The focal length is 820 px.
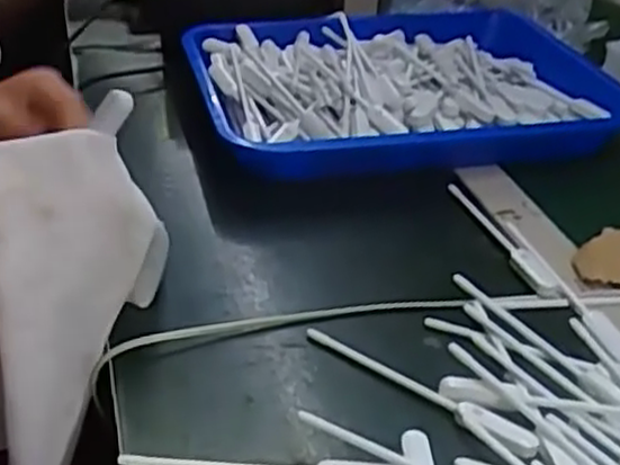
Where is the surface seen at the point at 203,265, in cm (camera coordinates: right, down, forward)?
(-7.4, 2.3, 56.3)

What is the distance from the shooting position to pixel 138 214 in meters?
0.456

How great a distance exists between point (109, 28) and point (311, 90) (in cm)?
35.5

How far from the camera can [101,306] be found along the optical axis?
457mm

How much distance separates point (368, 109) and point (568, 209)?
0.266m

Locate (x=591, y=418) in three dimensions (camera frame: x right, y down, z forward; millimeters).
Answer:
(147, 98, 448)

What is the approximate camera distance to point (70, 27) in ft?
3.064

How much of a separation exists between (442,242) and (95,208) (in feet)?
0.846

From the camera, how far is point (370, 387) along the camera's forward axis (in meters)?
0.472

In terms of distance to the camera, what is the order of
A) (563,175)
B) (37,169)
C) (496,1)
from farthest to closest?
(496,1) > (563,175) > (37,169)

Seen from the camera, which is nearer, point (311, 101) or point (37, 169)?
point (37, 169)

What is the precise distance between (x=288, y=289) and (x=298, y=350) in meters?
0.057

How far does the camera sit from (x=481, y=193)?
0.661m

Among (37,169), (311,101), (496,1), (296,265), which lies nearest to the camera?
(37,169)

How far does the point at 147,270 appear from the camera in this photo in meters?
0.478

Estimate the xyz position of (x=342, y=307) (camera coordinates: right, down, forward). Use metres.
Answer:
(0.020, 0.048, 0.527)

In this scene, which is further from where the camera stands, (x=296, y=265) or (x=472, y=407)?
(x=296, y=265)

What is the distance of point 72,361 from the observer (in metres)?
0.452

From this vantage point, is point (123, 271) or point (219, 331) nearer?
point (123, 271)

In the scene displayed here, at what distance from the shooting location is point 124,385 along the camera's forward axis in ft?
1.573

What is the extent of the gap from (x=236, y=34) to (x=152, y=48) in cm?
13.7

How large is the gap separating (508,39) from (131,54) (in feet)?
1.289

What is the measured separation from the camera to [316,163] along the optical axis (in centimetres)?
63.7
